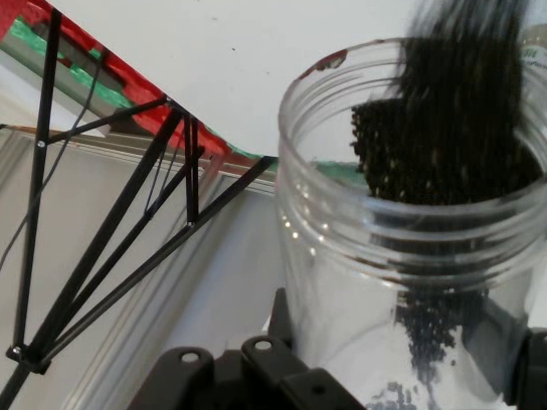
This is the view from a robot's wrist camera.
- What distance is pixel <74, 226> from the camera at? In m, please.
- ~1.82 metres
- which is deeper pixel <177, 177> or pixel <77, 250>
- pixel <77, 250>
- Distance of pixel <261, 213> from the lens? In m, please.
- ~1.12 metres
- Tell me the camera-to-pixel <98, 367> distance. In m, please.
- ~1.11 metres
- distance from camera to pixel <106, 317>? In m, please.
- ~1.23 metres
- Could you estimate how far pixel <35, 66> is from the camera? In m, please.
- ~1.25 metres
